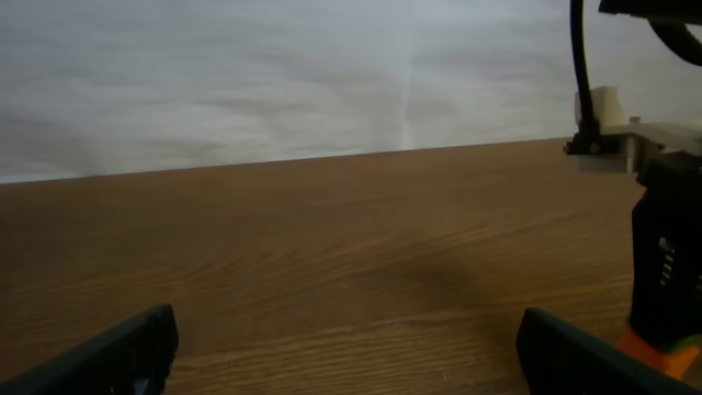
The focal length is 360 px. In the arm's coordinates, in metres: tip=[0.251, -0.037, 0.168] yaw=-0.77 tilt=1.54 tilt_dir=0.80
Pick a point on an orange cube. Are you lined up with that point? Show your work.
Orange cube: pixel (648, 350)
Going straight down, the gripper lands: below the picture
Offset right in the picture ≈ 0.186 m
Offset up in the picture ≈ 0.093 m
Picture right, in the arm's axes = (cos(yaw), sin(yaw)) = (cos(-0.77), sin(-0.77)) = (0.718, -0.696)
Picture up, in the arm's axes = (-sin(yaw), cos(yaw)) = (0.696, 0.718)
Move = offset right × picture right + offset up × picture up = 0.186 × (0.718, -0.696) + 0.093 × (0.696, 0.718) = (0.198, -0.063) m
Target = tip + move = (0.251, -0.037) + (0.198, -0.063) = (0.449, -0.100) m
Length of the move = √(0.198² + (-0.063)²) = 0.208 m
Lined up (within 0.02 m)? 0.208 ≥ 0.02, so no
